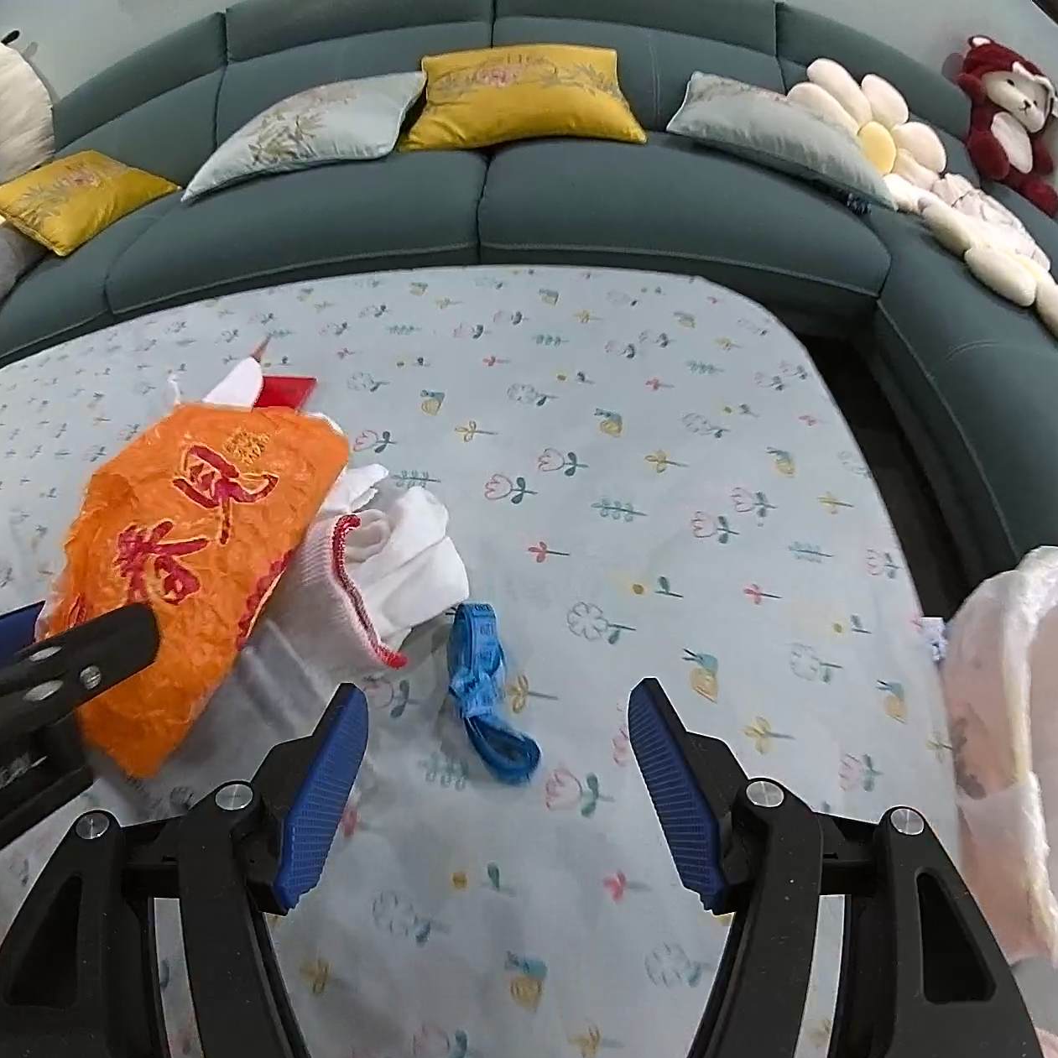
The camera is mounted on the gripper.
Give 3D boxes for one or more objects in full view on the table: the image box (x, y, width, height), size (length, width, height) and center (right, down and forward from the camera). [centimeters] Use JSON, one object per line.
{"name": "blue ribbon", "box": [447, 603, 93, 181], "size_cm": [6.4, 2.2, 1.6], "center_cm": [-1.5, 5.9, 17.8]}

